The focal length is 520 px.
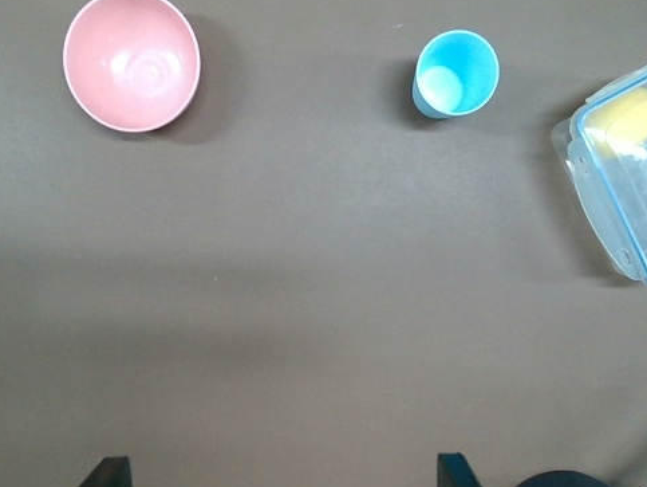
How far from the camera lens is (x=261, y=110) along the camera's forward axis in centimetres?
56.7

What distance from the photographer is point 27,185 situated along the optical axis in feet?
1.88

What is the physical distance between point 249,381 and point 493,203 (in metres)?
0.34

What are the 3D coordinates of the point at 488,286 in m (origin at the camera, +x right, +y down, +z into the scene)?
(0.185, 0.048, 0.580)

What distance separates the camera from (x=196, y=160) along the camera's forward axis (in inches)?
22.49

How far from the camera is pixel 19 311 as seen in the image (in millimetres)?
583

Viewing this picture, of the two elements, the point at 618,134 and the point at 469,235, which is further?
the point at 469,235

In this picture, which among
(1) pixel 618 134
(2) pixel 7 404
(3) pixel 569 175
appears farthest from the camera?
(2) pixel 7 404

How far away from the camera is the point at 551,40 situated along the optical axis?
0.56 metres

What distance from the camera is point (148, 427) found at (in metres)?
0.59

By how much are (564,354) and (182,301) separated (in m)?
0.44

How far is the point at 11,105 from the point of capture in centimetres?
56.7

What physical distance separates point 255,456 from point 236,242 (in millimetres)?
253

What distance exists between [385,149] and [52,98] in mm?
365

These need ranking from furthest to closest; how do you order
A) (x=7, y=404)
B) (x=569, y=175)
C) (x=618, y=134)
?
(x=7, y=404) → (x=569, y=175) → (x=618, y=134)

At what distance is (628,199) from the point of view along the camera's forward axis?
50.7cm

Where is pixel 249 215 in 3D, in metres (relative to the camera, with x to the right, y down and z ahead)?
(-0.081, -0.030, 0.575)

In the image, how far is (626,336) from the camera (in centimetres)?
58.3

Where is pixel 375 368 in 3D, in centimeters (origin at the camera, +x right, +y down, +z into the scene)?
(6.0, 14.3, 58.7)

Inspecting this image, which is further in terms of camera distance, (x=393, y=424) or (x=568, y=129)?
(x=393, y=424)

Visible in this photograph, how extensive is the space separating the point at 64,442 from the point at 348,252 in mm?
402

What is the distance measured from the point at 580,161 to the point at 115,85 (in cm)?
48.0

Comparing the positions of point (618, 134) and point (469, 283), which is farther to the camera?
point (469, 283)
